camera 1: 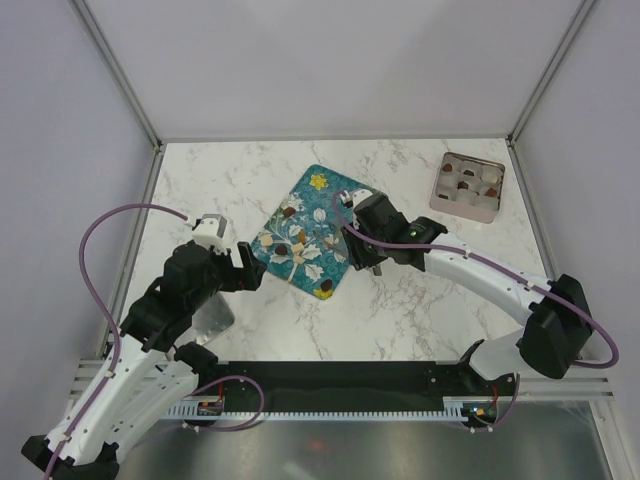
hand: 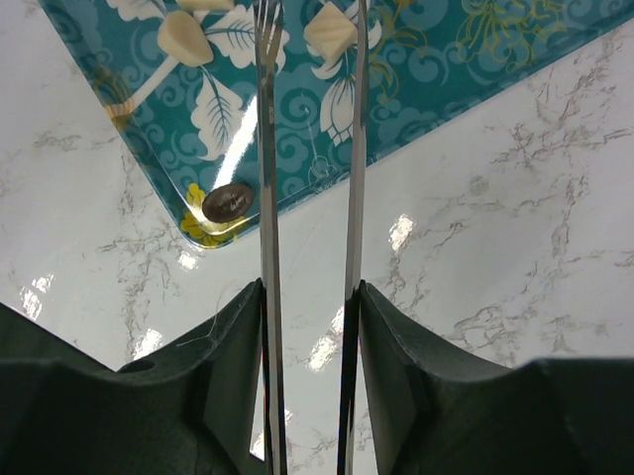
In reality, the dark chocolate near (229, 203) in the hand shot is 0.9 inches wide.
